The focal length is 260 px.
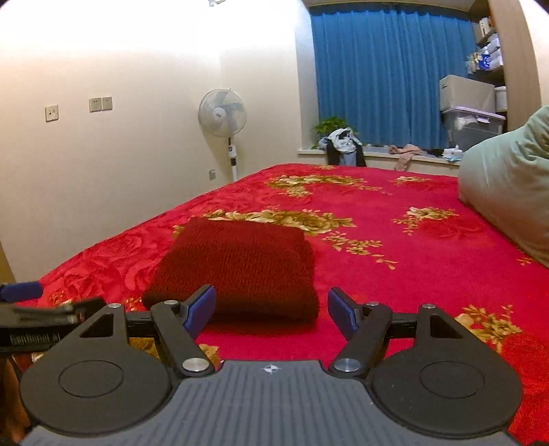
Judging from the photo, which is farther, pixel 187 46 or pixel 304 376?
pixel 187 46

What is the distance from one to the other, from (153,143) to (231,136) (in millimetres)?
719

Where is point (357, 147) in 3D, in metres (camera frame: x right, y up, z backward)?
(0.717, 0.690, -1.983)

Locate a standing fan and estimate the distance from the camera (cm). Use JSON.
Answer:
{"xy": [223, 117], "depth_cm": 197.9}

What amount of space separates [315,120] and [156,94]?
1.578 metres

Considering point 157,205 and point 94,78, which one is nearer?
point 94,78

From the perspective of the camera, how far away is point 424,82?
193.0cm

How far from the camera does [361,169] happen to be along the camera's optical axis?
146.2 cm

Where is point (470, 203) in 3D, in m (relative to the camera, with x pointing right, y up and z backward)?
(0.802, 0.108, -0.801)

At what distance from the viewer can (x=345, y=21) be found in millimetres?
2009

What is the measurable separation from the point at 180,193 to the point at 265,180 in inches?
40.78

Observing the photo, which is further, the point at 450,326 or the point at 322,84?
the point at 322,84

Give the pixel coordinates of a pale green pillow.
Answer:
[508, 182]

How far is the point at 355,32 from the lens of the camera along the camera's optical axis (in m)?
2.023

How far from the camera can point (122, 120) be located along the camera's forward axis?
1.387m

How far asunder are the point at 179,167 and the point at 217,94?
27.30 inches

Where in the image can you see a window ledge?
[377, 154]

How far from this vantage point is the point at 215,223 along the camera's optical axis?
0.542m

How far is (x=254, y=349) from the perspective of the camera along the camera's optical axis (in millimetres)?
312

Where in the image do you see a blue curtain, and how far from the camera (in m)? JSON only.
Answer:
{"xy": [377, 75], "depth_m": 2.140}

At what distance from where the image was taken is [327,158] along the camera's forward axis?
2.075 meters
